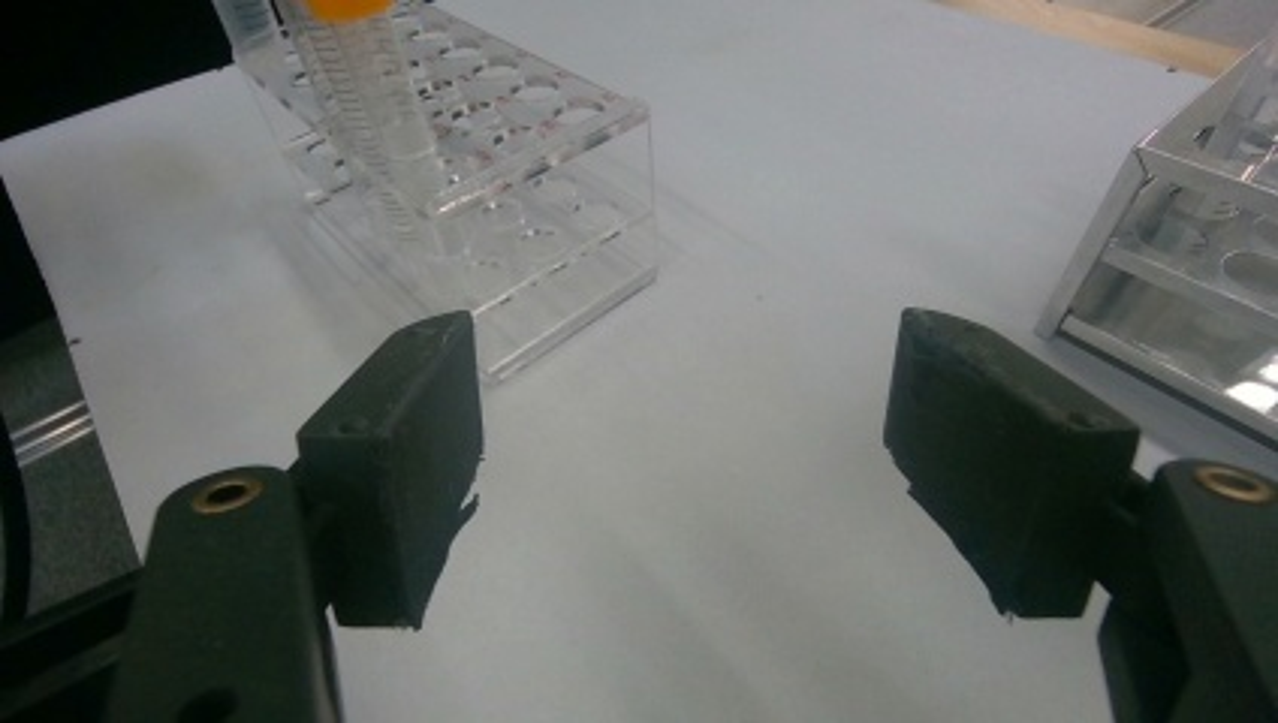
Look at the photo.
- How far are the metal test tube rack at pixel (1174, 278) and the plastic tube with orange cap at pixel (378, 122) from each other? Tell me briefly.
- About 23.0 cm, straight-line.
